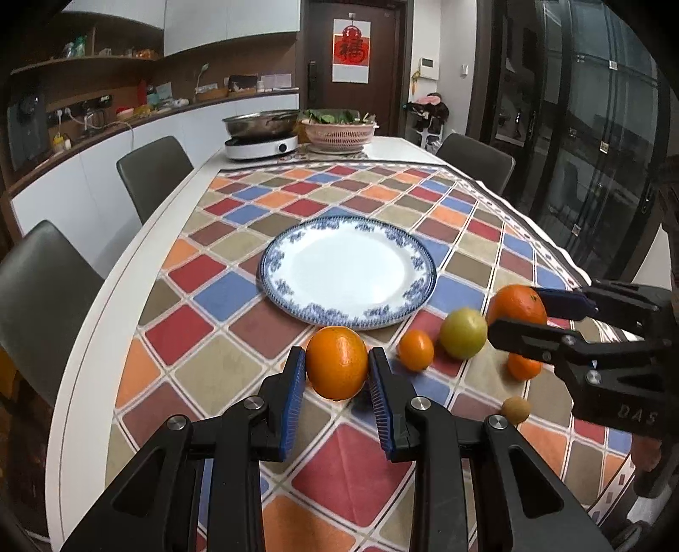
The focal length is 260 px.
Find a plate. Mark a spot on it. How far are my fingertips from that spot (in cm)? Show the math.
Where the fingertips would meet: at (336, 356), depth ≈ 13.1 cm
Plate: at (271, 271), depth ≈ 30.5 cm
Ahead = object depth - fingertip depth = 30.5 - 13.1 = 17.4 cm
Right of the fingertips ≈ -7.7 cm
Down from the fingertips ≈ -5.5 cm
Total distance = √(ahead² + right² + down²) = √(17.4² + (-7.7)² + (-5.5)²) = 19.8 cm
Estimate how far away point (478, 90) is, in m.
1.279
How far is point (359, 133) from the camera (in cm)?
70.0
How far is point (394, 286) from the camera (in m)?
0.302
